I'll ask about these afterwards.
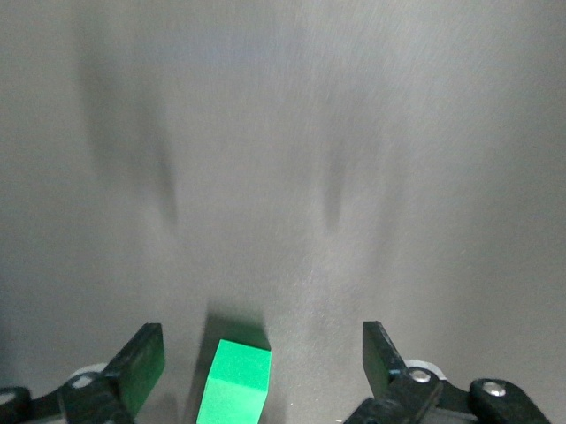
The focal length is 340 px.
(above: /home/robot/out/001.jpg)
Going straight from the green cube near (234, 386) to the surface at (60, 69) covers 19.5 cm.
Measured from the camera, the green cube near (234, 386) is 18.7 cm away.
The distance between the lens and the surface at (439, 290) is 21.1 cm.
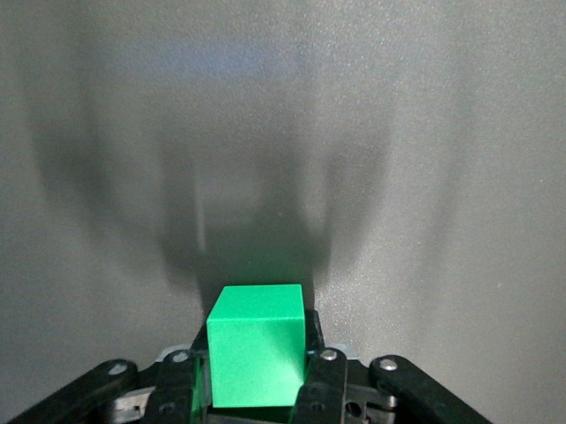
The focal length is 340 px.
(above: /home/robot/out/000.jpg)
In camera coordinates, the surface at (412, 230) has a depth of 15.0 cm.
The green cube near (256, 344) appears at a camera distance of 12.0 cm.
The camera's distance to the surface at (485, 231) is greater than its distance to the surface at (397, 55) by 2.4 cm.
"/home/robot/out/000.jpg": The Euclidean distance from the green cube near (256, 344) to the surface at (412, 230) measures 8.2 cm.
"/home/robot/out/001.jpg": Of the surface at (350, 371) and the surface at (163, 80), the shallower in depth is the surface at (163, 80).
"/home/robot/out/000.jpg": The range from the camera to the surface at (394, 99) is 13.1 cm.
